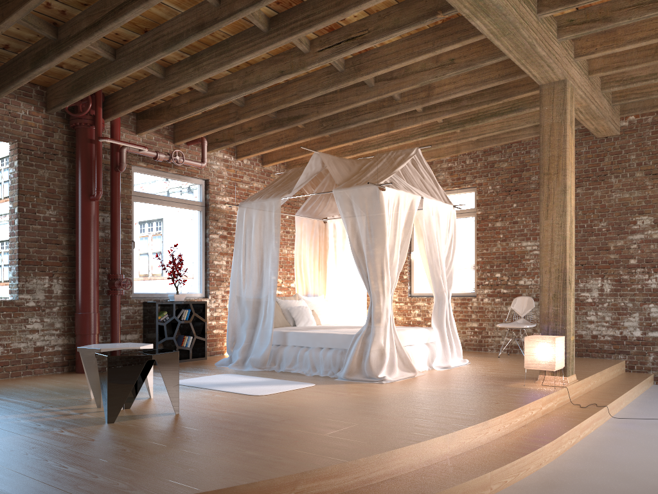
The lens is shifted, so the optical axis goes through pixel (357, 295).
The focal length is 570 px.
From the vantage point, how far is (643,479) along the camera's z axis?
3.73 m

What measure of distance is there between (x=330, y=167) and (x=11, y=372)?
4.29 metres

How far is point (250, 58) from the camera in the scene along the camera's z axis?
5577 millimetres

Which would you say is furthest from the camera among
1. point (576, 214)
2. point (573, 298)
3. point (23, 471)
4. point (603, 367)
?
point (576, 214)

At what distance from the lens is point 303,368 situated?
660cm

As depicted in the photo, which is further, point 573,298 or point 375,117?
point 375,117

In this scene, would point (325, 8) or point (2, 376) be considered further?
point (2, 376)

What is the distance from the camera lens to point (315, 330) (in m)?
6.93

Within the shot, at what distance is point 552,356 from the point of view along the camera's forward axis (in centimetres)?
552

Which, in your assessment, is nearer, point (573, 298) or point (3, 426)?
point (3, 426)

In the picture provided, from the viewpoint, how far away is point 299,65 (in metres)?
5.89

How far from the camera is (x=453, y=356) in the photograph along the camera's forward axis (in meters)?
7.28

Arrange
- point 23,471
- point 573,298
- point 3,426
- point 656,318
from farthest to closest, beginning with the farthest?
point 656,318 → point 573,298 → point 3,426 → point 23,471

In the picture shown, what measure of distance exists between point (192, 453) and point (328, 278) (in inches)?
227

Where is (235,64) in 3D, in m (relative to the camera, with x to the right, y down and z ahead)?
(-1.23, -2.32, 5.69)

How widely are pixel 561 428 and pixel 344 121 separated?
5.06 metres

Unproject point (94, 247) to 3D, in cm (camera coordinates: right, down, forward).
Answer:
(-317, -59, 683)

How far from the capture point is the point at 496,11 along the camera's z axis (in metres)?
4.41

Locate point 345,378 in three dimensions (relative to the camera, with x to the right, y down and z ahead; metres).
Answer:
(-0.12, 0.88, 6.07)

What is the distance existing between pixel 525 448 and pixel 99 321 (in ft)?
17.3

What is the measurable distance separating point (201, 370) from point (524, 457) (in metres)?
4.40

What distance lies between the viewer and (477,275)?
9189 mm

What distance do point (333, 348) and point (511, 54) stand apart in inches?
138
